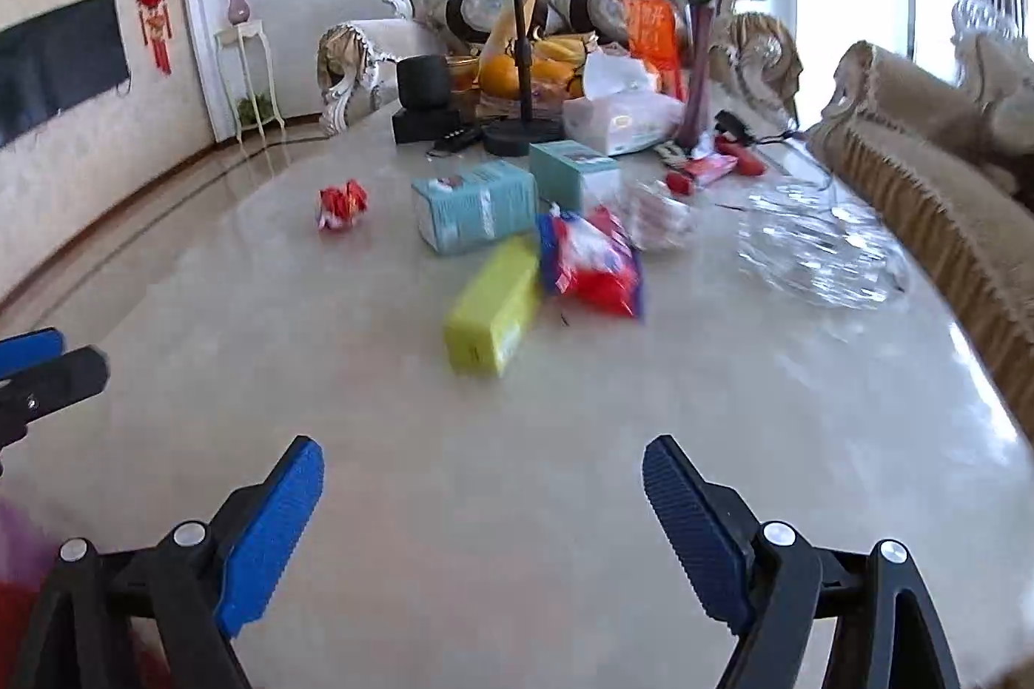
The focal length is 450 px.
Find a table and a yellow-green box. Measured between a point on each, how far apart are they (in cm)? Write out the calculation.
Table: pixel (478, 500), depth ≈ 17.6 cm
Yellow-green box: pixel (494, 316), depth ≈ 22.9 cm
Gap in the image plane ≈ 7.6 cm
Depth gap = 22.9 - 17.6 = 5.3 cm
Distance = √(gap in the image plane² + depth gap²) = √(7.6² + 5.3²) = 9.3 cm
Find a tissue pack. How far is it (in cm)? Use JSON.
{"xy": [618, 119], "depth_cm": 46.4}
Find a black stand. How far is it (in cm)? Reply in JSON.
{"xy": [522, 129], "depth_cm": 54.5}
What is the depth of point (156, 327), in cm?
29.6
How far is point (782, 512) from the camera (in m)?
0.15
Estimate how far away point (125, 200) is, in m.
2.24
